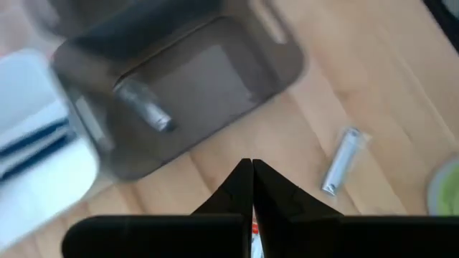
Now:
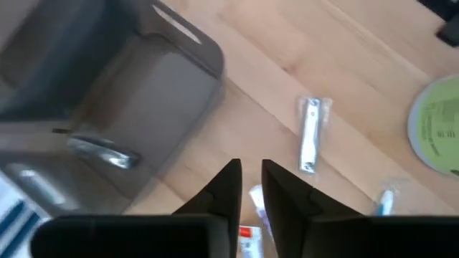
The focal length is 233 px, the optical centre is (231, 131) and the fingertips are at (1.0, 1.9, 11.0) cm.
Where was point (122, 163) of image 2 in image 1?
[161, 122]
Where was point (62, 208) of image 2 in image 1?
[101, 143]
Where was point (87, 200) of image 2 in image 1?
[120, 145]
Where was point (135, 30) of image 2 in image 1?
[218, 8]
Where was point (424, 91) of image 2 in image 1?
[455, 159]
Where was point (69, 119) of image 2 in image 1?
[123, 63]
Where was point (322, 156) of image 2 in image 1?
[344, 185]
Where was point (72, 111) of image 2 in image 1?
[128, 58]
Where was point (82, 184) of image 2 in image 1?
[116, 128]
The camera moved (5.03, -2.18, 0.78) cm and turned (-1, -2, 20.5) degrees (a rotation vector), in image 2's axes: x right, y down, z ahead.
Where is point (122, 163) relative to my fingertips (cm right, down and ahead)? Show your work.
Same point in image 1: (161, 122)
Lens distortion: small
With the camera's turn undone = (161, 122) rotated by (1, 2, -20.5) degrees = (170, 142)
Disparity in x = 170 − 122 = 48 px
Pixels from centre = 170 − 231 = -61 px
Depth = (focal length × move right − pixels from centre × move ahead) ÷ disparity = (233 × 5.03 − (-61) × 0.78) ÷ 48 = (1171.99 − (-47.58)) ÷ 48 = 1219.57 ÷ 48 = 25.4 cm
Right of the camera = (x − centre x) × depth ÷ focal length = (122 − 231) × 25.4 ÷ 233 = -11.9 cm
Down from the camera = (y − centre y) × depth ÷ focal length = (163 − 131) × 25.4 ÷ 233 = 3.5 cm
From the fingertips = (right, down, depth) − fingertips = (-11.9, 3.5, 25.4) − (1.0, 1.9, 11.0) = (-12.9, 1.6, 14.4) cm
Between the fingers? no
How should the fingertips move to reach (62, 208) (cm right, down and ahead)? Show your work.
Same point in image 1: (101, 143)
Lens distortion: small
With the camera's turn undone = (101, 143) rotated by (1, 2, -20.5) degrees = (123, 181)
Disparity in x = 123 − 62 = 61 px
Pixels from centre = 123 − 231 = -108 px
Depth = (focal length × move right − pixels from centre × move ahead) ÷ disparity = (233 × 5.03 − (-108) × 0.78) ÷ 61 = (1171.99 − (-84.24)) ÷ 61 = 1256.23 ÷ 61 = 20.6 cm
Right of the camera ≈ -15.2 cm
Down from the camera ≈ 6.8 cm
From the fingertips = (right, down, depth) − fingertips = (-15.2, 6.8, 20.6) − (1.0, 1.9, 11.0) = (-16.2, 4.9, 9.6) cm
Between the fingers? no
